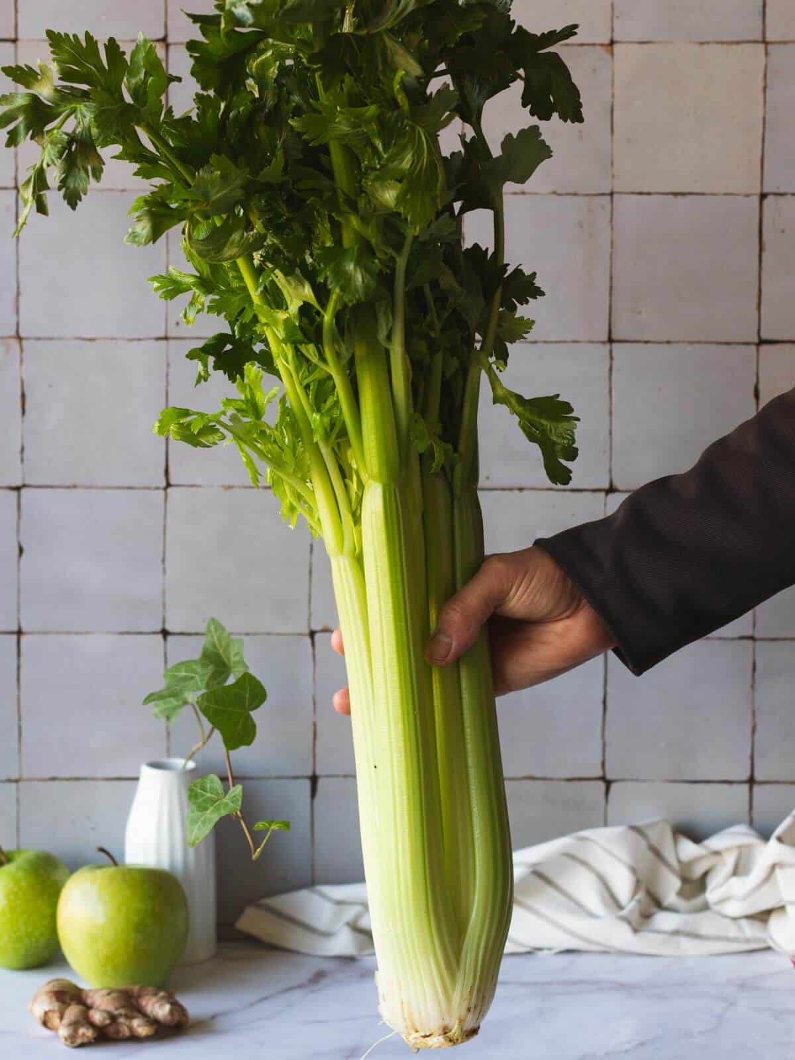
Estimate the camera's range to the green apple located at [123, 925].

0.928 m

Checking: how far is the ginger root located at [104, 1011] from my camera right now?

0.895 m

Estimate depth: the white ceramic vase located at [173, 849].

0.999 m

